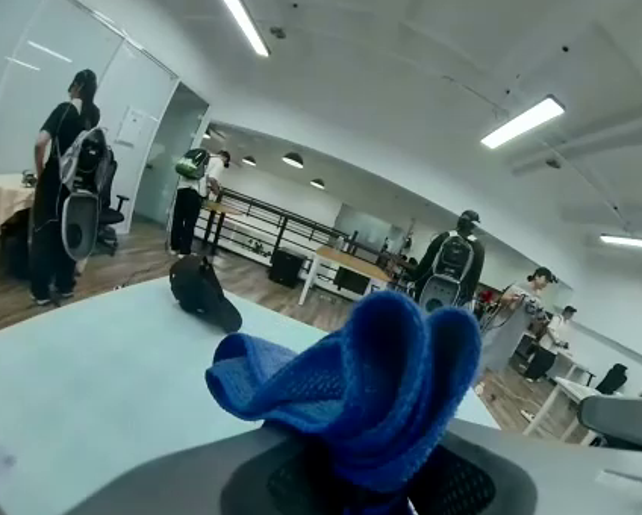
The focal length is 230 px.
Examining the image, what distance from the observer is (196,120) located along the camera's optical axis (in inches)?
134.92

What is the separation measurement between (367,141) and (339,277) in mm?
2304

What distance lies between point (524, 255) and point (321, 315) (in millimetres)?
4008

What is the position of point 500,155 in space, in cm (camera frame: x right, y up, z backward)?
(288.7, 189.0, -303.2)

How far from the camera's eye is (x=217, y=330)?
1.862ft

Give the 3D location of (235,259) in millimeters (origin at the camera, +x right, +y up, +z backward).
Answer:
(-1360, -15, -3680)

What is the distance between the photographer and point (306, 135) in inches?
139.82

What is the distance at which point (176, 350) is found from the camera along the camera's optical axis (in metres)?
0.44

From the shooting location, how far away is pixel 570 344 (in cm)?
271.0

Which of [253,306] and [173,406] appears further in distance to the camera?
[253,306]

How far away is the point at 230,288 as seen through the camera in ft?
8.50

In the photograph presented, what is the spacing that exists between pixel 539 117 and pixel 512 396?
10.764 ft

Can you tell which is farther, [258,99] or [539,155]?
[258,99]

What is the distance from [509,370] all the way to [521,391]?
0.82 meters

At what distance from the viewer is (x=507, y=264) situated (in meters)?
3.76

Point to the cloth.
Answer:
(376, 377)

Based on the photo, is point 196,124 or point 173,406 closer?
point 173,406

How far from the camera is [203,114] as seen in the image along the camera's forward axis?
346.7cm
